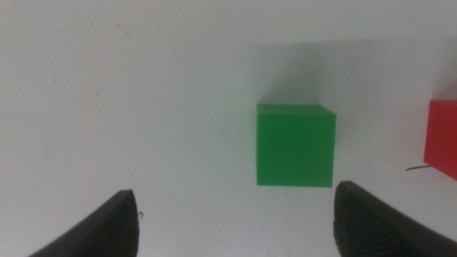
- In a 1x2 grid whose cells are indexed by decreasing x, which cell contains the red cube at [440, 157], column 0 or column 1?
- Column 0.
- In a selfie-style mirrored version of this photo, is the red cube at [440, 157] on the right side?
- No.
